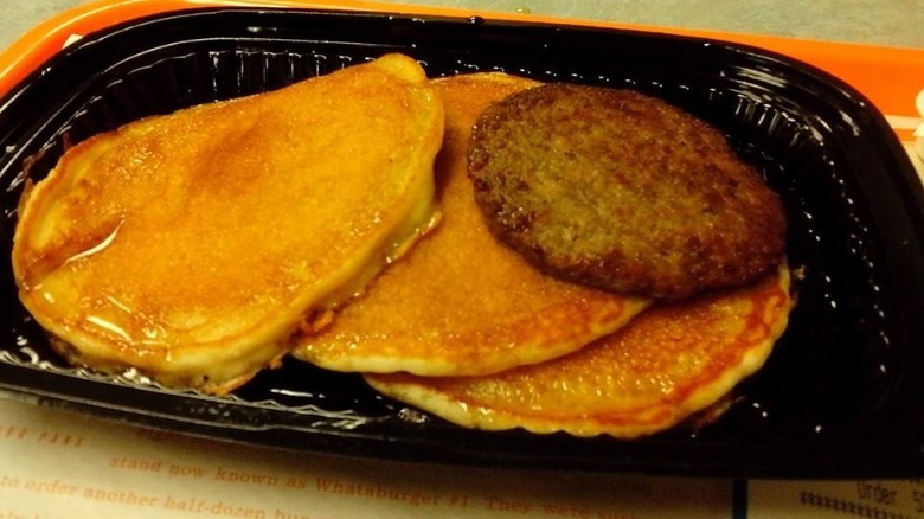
The sausage patty seen at <622, 193> vs the pancake seen at <229, 222>: which is larger in real life?
The pancake, I'd say.
Can you estimate how long the stack of pancake seen at <386, 262> is?
I'd guess 0.213 metres.
